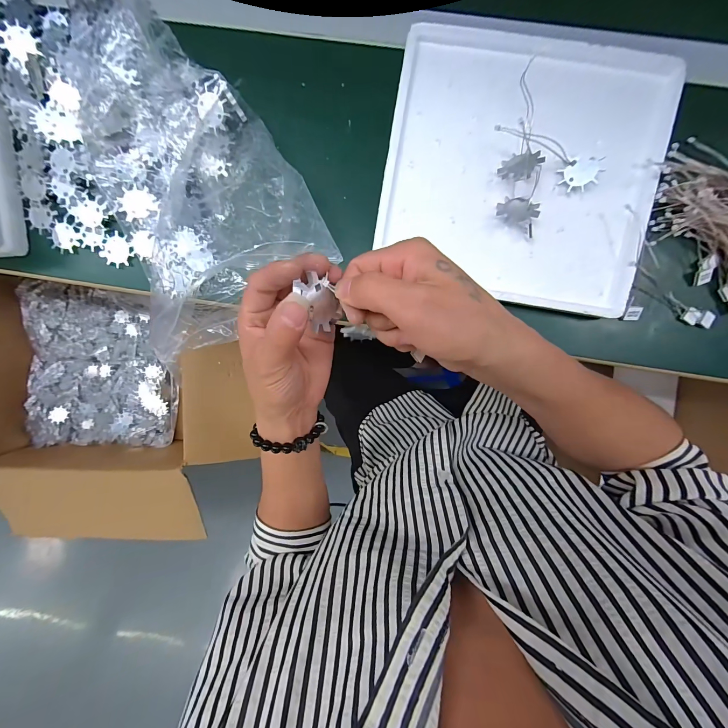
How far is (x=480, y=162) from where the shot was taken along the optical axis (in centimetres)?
32.7

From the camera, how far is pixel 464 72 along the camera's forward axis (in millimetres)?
319

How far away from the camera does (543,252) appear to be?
0.333 m

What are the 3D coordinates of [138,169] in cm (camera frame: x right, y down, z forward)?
(-24.6, -21.2, 34.0)

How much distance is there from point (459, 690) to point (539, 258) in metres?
0.362

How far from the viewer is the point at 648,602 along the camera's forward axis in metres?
0.175

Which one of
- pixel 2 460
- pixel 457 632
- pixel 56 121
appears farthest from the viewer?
pixel 2 460

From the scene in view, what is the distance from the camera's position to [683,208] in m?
0.318

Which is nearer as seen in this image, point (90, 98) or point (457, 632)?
point (457, 632)

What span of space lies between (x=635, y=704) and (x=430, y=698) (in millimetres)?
90

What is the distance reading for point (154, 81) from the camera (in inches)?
12.33

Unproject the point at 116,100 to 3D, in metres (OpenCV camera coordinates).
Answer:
(-0.250, -0.265, 0.315)

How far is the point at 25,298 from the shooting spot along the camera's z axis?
2.304 ft

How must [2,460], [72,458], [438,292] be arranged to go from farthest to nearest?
[72,458], [2,460], [438,292]

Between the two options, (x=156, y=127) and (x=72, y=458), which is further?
(x=72, y=458)

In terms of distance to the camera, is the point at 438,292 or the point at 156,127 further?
the point at 156,127

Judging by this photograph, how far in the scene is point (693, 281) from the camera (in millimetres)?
340

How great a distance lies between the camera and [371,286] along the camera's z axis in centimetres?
17.7

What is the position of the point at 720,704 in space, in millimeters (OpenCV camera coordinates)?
(162, 155, 142)

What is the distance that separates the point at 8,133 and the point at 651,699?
72.9 cm

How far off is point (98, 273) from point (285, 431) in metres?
0.325

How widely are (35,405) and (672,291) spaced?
1.172 metres

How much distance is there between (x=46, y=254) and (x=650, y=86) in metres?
0.690
